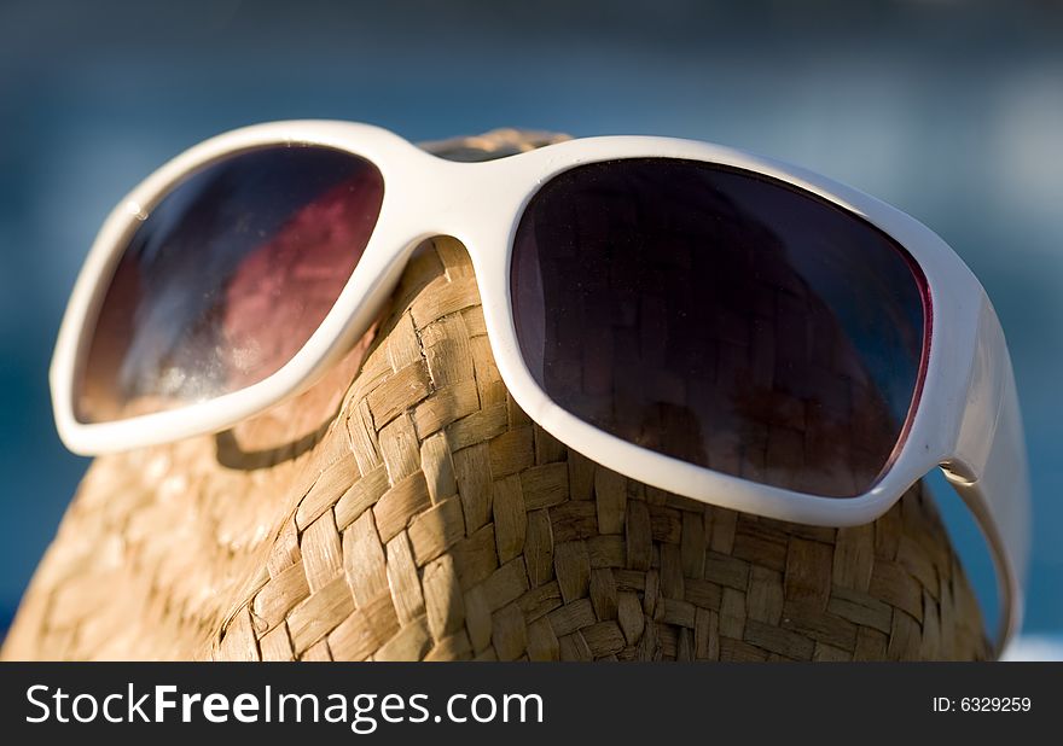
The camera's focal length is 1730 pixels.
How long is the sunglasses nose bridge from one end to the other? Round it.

It measures roughly 2cm.

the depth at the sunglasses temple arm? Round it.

Its depth is about 27cm.

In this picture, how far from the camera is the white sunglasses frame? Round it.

Depth: 25cm.

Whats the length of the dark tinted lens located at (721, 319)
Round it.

It's about 6cm long.

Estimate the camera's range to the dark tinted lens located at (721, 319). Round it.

Estimated at 24cm.

